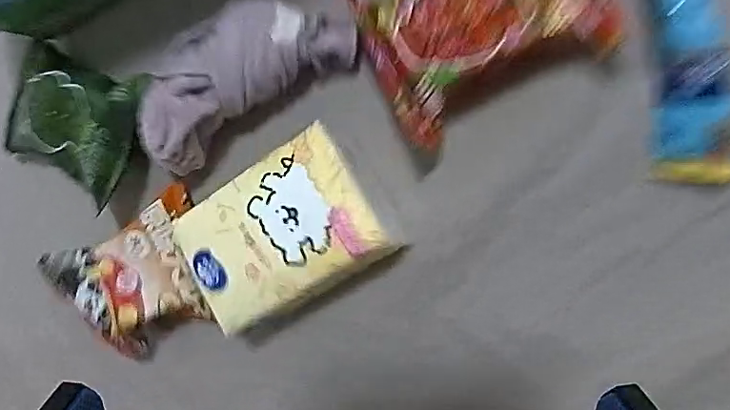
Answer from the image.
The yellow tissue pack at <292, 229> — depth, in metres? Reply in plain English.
The yellow tissue pack at <292, 229> has a depth from the camera of 0.291 m.
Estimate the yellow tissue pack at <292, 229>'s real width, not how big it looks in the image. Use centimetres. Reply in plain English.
A gripper closing on the yellow tissue pack at <292, 229> needs an opening of about 10.0 cm.
